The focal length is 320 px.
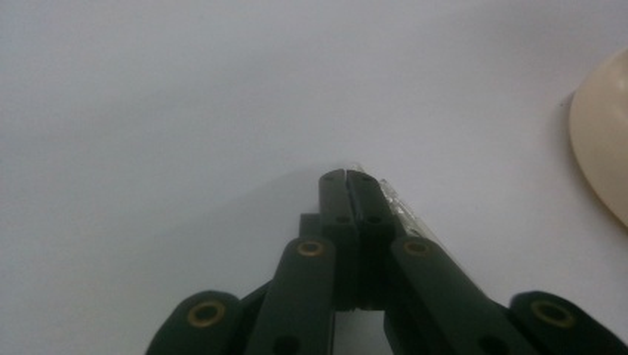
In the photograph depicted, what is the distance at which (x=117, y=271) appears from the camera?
0.10 metres

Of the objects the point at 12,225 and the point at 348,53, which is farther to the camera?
the point at 348,53

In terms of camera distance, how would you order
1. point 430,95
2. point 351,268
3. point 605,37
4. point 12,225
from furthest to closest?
point 605,37 → point 430,95 → point 12,225 → point 351,268

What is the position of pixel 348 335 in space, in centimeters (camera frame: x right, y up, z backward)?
(0.9, -4.2, -8.5)

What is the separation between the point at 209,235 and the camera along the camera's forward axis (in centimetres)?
10.4

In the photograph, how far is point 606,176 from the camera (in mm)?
115

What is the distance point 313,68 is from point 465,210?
0.08 m

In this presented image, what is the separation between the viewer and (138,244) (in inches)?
3.96

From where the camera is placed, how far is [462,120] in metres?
0.14

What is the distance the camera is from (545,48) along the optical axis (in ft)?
0.53

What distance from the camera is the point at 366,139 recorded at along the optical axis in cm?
12.6

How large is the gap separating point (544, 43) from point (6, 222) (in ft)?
0.77

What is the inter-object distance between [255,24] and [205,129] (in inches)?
2.37

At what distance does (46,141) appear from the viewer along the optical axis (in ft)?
0.37

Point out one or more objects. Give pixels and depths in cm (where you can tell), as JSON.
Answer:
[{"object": "white pen", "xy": [397, 206]}, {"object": "cream ribbed holder", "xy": [603, 133], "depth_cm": 11.3}]

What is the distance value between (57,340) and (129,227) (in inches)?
1.36

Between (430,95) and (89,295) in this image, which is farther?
(430,95)

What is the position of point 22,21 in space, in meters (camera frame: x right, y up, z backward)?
(-0.122, 0.066, -0.134)
